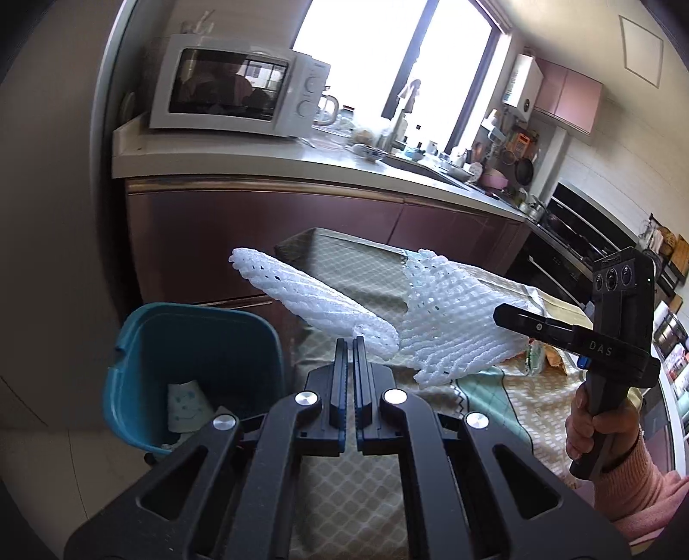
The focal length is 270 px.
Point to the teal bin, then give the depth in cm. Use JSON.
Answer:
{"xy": [142, 344], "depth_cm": 24.9}

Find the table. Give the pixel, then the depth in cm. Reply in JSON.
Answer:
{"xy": [495, 387], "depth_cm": 27.6}

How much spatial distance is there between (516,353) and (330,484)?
0.563 ft

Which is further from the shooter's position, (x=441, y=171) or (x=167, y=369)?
(x=441, y=171)

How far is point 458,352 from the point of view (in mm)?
170

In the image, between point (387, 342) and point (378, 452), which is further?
point (387, 342)

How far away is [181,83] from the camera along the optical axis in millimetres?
390

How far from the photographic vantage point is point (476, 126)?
1.54m

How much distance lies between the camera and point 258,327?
316 millimetres

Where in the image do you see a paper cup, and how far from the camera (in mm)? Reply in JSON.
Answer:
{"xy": [187, 407], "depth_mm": 309}

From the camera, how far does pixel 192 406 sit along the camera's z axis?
0.31 m

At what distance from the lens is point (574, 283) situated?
133.3cm

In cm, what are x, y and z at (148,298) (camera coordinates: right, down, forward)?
(-46.1, 4.8, 48.8)

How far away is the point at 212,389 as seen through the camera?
1.148 feet

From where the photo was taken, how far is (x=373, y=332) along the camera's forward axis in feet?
0.44

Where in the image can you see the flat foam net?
(310,297)

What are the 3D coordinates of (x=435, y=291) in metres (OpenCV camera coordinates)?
(0.071, 0.011, 0.206)

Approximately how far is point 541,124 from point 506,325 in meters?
2.56

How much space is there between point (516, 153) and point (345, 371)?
2.48m

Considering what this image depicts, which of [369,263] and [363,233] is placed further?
[363,233]

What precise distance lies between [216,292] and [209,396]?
0.31 m
